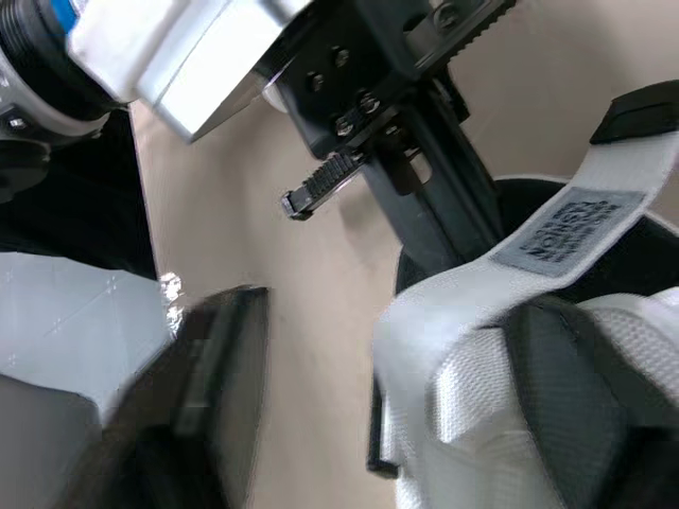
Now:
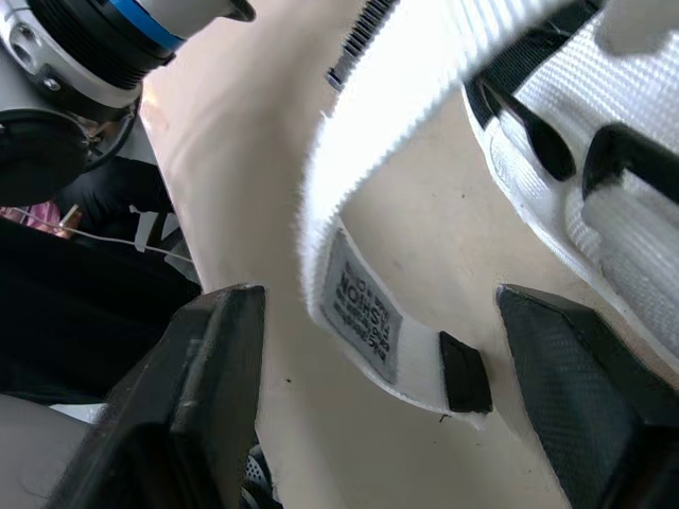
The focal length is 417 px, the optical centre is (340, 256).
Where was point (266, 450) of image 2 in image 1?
hidden
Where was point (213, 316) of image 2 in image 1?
on the gripper
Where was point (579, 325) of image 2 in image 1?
on the gripper
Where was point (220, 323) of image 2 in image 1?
on the gripper
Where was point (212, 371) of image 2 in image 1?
on the gripper
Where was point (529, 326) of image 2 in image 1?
on the gripper
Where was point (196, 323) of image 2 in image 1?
on the gripper
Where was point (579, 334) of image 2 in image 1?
on the gripper
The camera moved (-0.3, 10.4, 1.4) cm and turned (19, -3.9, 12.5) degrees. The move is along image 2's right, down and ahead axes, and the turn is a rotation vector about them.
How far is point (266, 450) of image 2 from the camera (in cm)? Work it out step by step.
Match in image 1: hidden, so can't triangulate
Depth by eye ≈ 18.9 cm
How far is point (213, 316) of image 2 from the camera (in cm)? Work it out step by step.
Match in image 1: it moves with the camera, so can't triangulate
Depth by eye ≈ 7.3 cm
